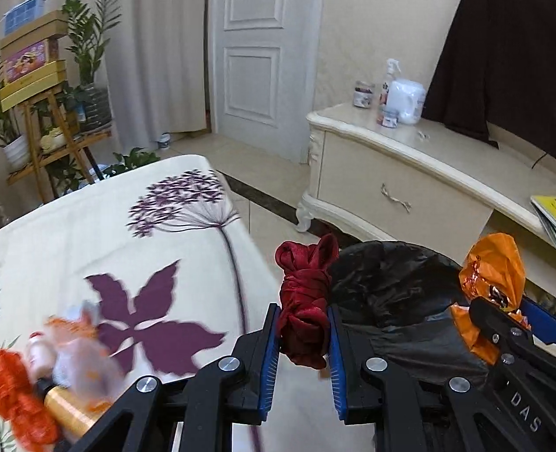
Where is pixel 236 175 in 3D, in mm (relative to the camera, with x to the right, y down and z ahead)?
(-254, -307, 1609)

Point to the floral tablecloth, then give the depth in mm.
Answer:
(83, 243), 238 mm

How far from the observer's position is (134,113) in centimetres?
158.0

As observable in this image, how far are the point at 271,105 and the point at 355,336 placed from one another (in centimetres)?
175.0

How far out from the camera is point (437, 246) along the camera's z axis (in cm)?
77.2

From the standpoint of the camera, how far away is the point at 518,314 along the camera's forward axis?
4.35 inches

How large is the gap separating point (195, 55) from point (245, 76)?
0.480 metres

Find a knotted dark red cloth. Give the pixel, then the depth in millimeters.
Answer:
(306, 305), 111 millimeters

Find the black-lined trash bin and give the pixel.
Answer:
(395, 287)

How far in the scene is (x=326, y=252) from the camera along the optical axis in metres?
0.138

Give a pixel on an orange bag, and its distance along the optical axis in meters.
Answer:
(495,278), 0.126 meters

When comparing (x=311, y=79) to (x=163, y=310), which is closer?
(x=163, y=310)

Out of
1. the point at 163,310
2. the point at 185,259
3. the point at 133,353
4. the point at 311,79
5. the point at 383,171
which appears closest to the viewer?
the point at 133,353

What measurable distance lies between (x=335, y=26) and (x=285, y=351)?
1520 mm

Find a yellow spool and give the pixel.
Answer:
(68,411)

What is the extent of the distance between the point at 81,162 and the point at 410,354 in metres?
1.329

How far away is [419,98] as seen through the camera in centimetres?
80.0

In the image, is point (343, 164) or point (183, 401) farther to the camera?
point (343, 164)

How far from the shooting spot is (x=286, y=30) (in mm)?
1272

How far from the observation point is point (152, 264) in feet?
0.711

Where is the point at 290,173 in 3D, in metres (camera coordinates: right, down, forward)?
(0.071, -0.318, 1.619)

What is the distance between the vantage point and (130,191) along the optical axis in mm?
305
